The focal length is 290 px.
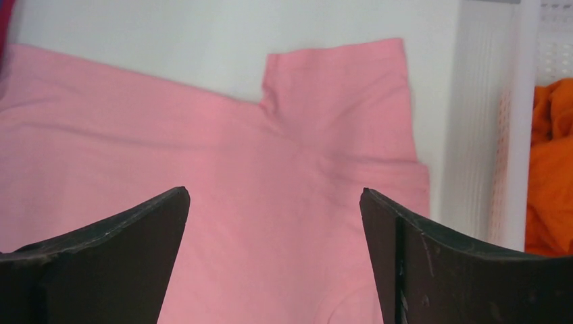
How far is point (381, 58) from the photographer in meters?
0.341

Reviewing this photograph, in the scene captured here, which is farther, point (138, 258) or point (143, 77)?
point (143, 77)

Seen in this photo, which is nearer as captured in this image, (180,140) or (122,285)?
(122,285)

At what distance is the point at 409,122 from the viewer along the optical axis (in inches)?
12.93

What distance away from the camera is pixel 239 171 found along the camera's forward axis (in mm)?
349

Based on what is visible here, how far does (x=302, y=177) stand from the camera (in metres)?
0.338

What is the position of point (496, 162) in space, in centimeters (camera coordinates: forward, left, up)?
(29.8, -22.2, -0.2)

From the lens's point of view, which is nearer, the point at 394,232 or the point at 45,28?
the point at 394,232

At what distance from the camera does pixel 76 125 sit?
389mm

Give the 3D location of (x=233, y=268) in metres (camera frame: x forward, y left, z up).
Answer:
(0.336, 0.058, -0.126)

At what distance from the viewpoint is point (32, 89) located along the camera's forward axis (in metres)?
0.406

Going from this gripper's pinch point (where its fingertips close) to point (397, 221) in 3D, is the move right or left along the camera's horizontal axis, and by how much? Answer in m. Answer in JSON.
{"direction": "right", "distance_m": 0.045}

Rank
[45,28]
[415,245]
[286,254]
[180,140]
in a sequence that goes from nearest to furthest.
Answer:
[415,245], [286,254], [180,140], [45,28]

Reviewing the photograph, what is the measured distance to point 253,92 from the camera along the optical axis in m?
0.358

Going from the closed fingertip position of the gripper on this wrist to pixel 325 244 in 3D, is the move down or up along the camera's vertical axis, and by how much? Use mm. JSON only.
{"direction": "down", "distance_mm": 77}

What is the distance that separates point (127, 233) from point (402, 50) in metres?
0.346

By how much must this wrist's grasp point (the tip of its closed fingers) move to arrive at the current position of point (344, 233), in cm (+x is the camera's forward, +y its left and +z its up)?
(17.4, -7.5, -6.4)

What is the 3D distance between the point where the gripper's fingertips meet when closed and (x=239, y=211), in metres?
0.204

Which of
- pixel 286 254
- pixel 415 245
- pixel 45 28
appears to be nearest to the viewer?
pixel 415 245

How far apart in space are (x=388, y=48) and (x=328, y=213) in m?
0.207

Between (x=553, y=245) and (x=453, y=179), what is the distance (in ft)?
0.320

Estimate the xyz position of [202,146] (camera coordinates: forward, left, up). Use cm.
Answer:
(35.9, 10.1, 1.7)

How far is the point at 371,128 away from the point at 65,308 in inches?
12.39

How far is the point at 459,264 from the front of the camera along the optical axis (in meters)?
0.063

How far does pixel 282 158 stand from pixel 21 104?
383mm

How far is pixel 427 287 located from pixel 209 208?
11.84 inches

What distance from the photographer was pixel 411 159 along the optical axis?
32.3 cm
